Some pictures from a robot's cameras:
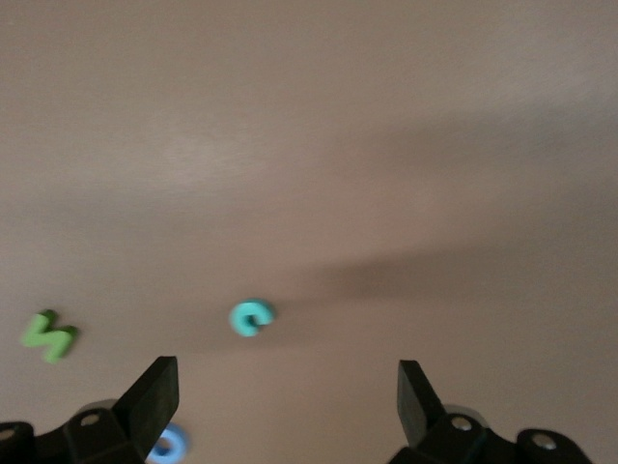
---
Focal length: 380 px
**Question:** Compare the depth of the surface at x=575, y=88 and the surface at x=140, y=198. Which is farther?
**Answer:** surface at x=140, y=198

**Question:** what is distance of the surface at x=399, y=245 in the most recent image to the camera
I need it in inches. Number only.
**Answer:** 9.5

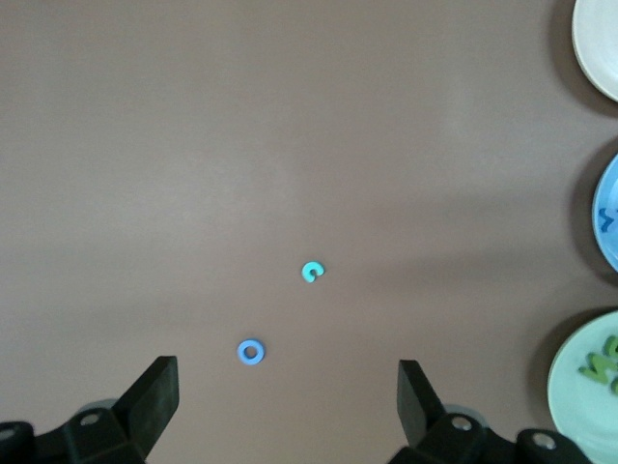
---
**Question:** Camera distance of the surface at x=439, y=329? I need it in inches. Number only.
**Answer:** 18.3

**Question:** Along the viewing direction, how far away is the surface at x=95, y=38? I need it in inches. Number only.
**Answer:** 18.0

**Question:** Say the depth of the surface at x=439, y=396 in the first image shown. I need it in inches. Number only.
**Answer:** 10.2

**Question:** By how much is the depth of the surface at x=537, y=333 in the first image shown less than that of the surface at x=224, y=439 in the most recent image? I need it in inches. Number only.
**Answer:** 9.9

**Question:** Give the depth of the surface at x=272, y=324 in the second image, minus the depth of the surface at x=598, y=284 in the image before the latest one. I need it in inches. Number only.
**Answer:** 9.6

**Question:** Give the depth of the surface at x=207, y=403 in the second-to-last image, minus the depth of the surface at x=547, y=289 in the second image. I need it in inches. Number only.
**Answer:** -6.8

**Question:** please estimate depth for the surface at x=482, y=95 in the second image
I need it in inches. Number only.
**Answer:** 17.2

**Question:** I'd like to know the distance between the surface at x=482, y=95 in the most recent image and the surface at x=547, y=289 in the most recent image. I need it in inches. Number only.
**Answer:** 9.7

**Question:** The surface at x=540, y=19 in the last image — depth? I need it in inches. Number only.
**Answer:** 16.7

